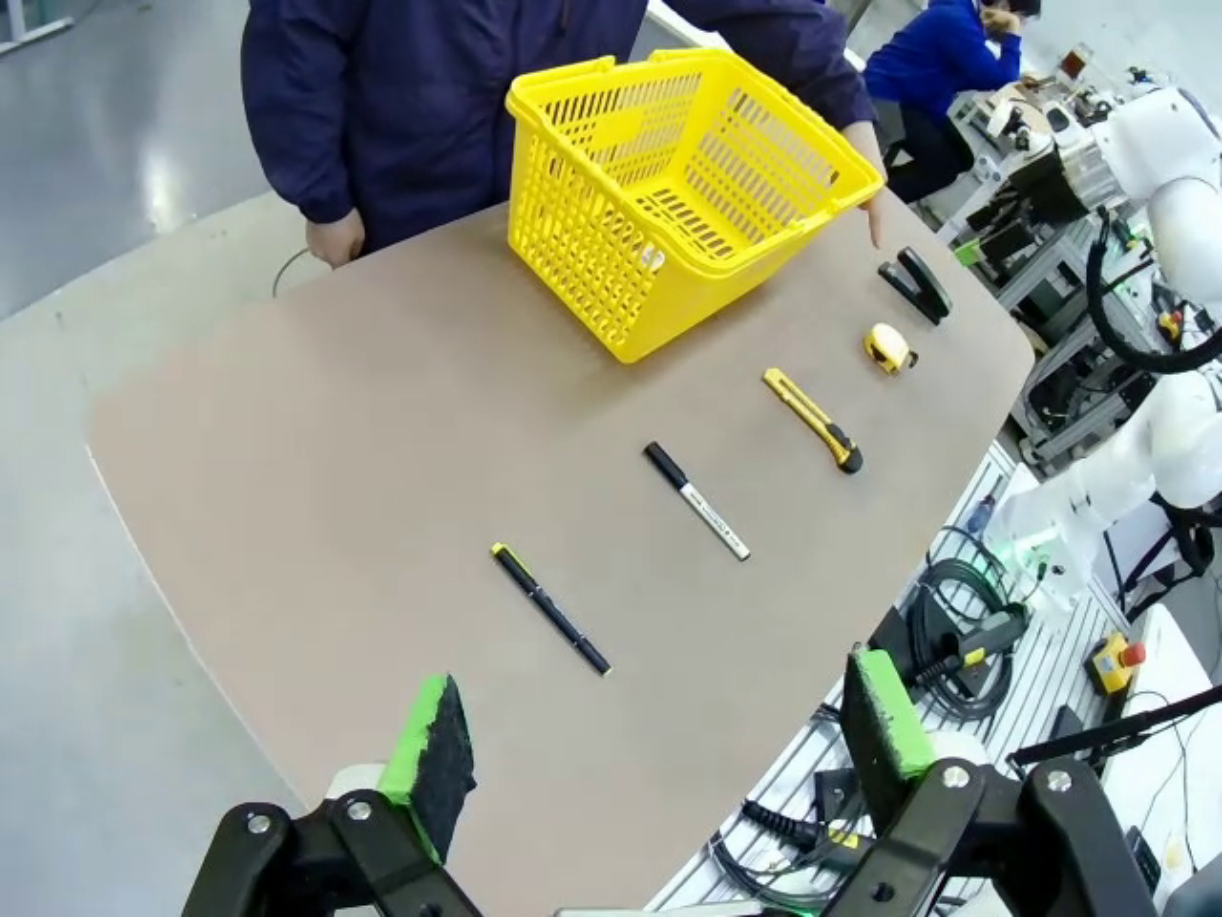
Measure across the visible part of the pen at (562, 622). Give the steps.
Actual span ~ 13.3 cm
Opposite edges: (494, 544), (606, 672)
Span in the image = sqrt((606 - 494)**2 + (672 - 544)**2) = 170 px
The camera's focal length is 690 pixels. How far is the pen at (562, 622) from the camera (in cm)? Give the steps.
Distance from the camera = focal length * actual span / span in the image = 690 * 13.3 / 170 = 54.0 cm
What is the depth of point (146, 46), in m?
1.887
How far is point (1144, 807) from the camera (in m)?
0.749
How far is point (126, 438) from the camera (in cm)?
46.9
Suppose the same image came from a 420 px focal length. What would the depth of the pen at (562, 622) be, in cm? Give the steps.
Distance from the camera = focal length * actual span / span in the image = 420 * 13.3 / 170 = 32.9 cm
